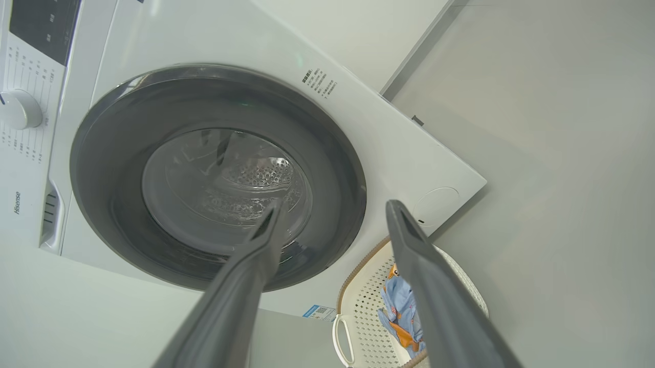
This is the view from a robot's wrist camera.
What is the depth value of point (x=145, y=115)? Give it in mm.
329
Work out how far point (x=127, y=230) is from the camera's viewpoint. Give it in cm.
41.9
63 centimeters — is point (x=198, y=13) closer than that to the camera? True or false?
true
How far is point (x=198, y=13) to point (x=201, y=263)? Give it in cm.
42.8
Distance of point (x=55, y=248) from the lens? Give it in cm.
44.8
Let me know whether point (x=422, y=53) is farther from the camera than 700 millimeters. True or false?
true
